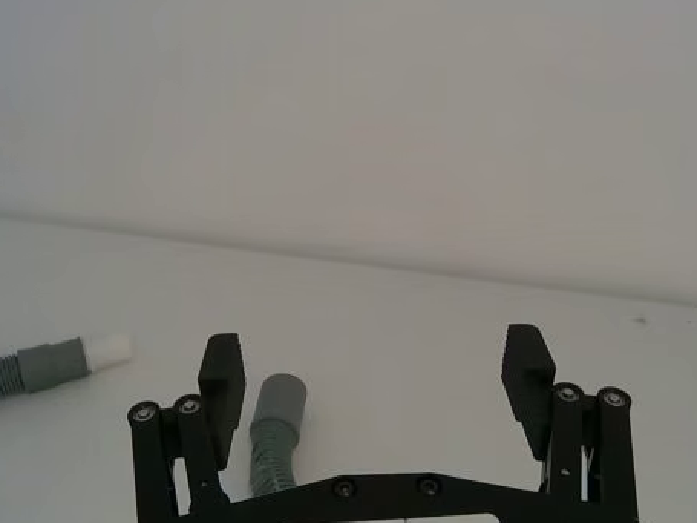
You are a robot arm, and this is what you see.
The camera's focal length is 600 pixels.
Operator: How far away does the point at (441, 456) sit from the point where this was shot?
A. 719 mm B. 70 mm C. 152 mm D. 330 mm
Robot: D. 330 mm
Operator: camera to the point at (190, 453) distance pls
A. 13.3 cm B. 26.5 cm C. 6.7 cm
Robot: A. 13.3 cm
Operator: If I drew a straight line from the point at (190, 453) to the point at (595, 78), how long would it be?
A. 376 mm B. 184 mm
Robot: A. 376 mm
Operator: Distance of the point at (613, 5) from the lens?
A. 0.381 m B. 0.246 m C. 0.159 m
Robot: A. 0.381 m
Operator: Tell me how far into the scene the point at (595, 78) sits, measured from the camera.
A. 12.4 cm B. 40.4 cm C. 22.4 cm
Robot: B. 40.4 cm
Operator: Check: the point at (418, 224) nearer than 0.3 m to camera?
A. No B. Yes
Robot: A. No
